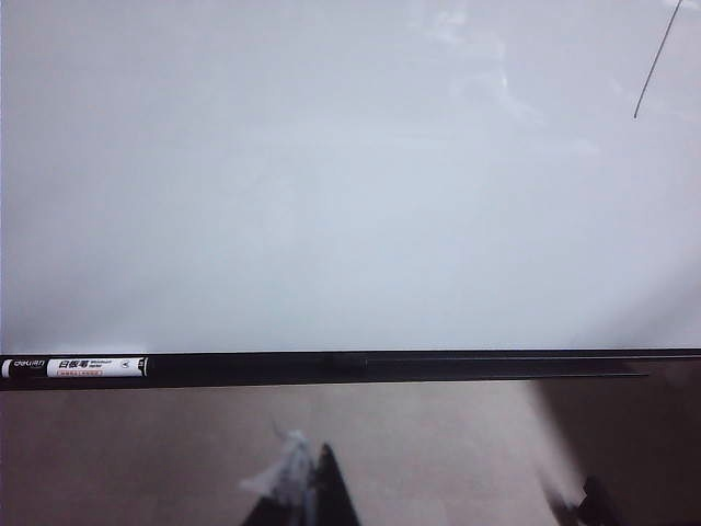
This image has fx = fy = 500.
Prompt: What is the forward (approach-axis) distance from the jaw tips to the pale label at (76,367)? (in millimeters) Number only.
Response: 246

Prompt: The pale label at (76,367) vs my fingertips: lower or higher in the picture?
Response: higher

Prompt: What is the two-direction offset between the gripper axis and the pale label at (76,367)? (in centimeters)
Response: left: 22.2 and down: 19.0

